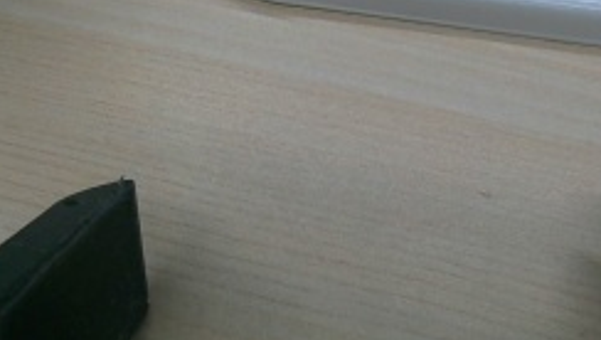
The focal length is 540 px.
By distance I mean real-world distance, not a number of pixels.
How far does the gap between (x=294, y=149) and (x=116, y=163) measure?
0.123 ft

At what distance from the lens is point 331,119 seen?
0.117 metres

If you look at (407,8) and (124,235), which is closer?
(124,235)

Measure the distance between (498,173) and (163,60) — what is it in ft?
0.262

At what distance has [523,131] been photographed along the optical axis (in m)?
0.112

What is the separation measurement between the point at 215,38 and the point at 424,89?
0.051 m

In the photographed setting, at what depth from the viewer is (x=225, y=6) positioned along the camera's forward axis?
0.441ft

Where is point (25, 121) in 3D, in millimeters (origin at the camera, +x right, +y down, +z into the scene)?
(-60, -11, 122)

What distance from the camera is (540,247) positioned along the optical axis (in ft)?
0.329

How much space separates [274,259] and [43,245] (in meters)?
0.047

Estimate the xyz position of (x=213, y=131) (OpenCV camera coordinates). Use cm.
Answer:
(-1.9, -0.8, 11.8)

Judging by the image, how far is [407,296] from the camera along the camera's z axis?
98mm

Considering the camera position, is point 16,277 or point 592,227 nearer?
point 16,277

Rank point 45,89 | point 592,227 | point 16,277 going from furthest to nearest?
point 45,89, point 592,227, point 16,277

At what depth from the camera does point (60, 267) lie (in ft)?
0.208

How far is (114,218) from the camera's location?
0.075 meters

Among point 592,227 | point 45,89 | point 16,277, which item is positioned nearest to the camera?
point 16,277

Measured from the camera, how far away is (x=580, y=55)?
4.75 inches

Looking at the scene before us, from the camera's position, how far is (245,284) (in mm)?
101

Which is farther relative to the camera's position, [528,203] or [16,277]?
[528,203]

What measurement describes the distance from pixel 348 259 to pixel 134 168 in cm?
4.9

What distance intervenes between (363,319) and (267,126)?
0.046 meters

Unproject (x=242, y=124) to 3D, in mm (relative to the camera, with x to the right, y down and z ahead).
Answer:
(-12, -10, 118)
